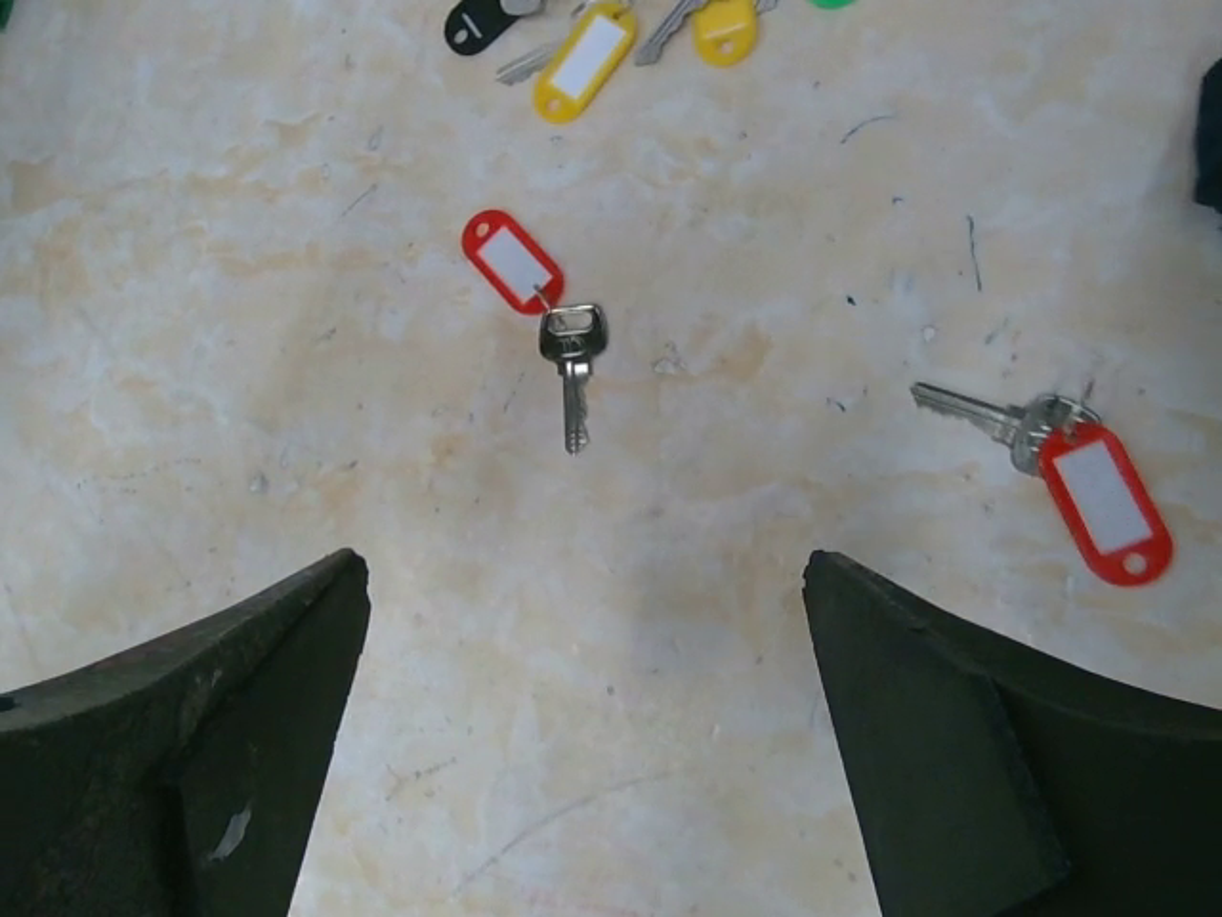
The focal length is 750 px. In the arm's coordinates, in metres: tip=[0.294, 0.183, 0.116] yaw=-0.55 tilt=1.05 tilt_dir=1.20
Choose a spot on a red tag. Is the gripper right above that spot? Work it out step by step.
Red tag: pixel (1096, 488)
Where the gripper would land: (686, 571)
Gap right in the image ≈ 0.121 m
Gap up in the image ≈ 0.025 m
Image right, in the arm's axes = (cos(yaw), sin(yaw)) = (cos(-0.55), sin(-0.55)) = (0.853, -0.523)
Image up, in the arm's axes = (-sin(yaw), cos(yaw)) = (0.523, 0.853)
Move = gap right × image right + gap up × image up = 0.121 × (0.853, -0.523) + 0.025 × (0.523, 0.853) = (0.116, -0.042) m
New position = tip + move = (0.294, 0.183) + (0.116, -0.042) = (0.410, 0.141) m
Length of the move = √(0.116² + (-0.042)²) = 0.123 m
Lined up (within 0.02 m)? 0.123 ≥ 0.02, so no
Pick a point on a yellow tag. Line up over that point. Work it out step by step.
Yellow tag: pixel (600, 39)
Where the gripper would land: (686, 571)
Gap right in the image ≈ -0.029 m
Gap up in the image ≈ 0.192 m
Image right, in the arm's axes = (cos(yaw), sin(yaw)) = (cos(-0.55), sin(-0.55)) = (0.853, -0.523)
Image up, in the arm's axes = (-sin(yaw), cos(yaw)) = (0.523, 0.853)
Move = gap right × image right + gap up × image up = -0.029 × (0.853, -0.523) + 0.192 × (0.523, 0.853) = (0.076, 0.179) m
New position = tip + move = (0.294, 0.183) + (0.076, 0.179) = (0.370, 0.362) m
Length of the move = √(0.076² + 0.179²) = 0.194 m
Lined up before the move (within 0.02 m)? 0.194 ≥ 0.02, so no
